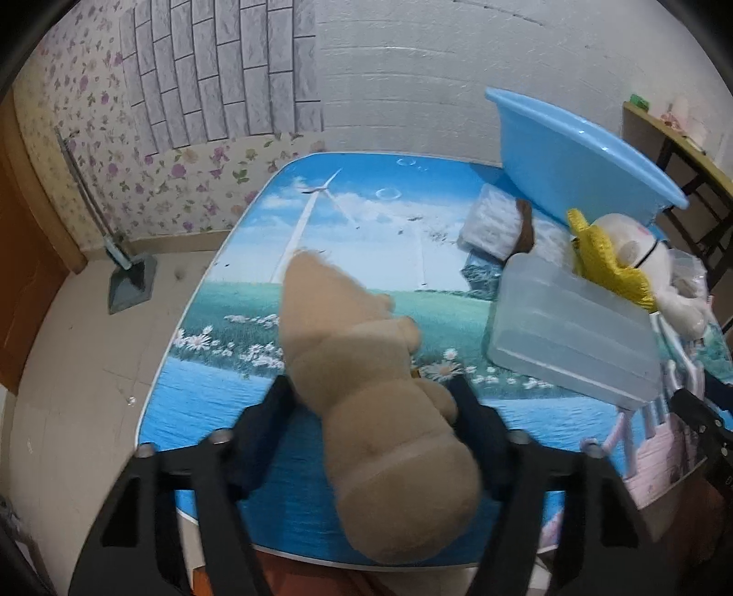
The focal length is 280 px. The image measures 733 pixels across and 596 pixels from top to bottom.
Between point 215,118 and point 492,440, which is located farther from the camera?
point 215,118

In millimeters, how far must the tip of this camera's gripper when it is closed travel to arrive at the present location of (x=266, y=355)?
52

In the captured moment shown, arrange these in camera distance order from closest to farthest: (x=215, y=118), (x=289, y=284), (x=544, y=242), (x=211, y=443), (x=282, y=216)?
1. (x=211, y=443)
2. (x=289, y=284)
3. (x=544, y=242)
4. (x=282, y=216)
5. (x=215, y=118)

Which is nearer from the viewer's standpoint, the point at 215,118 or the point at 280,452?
the point at 280,452

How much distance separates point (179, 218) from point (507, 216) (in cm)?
112.1

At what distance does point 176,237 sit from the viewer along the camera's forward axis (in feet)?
3.05

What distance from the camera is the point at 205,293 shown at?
0.16 m

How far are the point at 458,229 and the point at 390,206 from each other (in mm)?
58

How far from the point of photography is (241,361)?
0.430ft

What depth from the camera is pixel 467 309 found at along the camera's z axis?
0.15m

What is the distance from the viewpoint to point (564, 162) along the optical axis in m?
0.16

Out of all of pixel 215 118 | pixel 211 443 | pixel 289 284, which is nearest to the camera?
pixel 211 443

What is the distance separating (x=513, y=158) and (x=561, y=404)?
0.728 ft

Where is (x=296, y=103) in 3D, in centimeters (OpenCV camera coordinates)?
(-18.7, -52.6, 57.2)

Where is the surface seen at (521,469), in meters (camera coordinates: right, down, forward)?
(0.041, 0.044, 0.058)

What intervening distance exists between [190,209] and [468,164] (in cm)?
97.2

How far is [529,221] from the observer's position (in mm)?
153

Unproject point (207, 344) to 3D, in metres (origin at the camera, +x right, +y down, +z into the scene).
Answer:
(-0.089, 0.021, 0.137)

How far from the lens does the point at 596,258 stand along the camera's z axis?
0.406ft

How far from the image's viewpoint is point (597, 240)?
12.1cm

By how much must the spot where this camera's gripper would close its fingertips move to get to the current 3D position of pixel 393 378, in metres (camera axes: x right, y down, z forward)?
(0.008, -0.012, -0.046)

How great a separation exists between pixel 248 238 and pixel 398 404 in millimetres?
173

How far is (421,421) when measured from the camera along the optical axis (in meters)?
0.07

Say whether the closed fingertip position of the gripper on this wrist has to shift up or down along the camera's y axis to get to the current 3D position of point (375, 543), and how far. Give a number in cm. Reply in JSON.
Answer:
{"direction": "down", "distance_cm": 2.8}

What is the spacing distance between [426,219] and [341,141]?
607 millimetres

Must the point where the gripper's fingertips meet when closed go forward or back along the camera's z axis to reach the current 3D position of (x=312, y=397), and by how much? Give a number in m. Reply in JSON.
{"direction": "back", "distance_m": 0.043}

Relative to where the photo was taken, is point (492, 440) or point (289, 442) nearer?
point (492, 440)
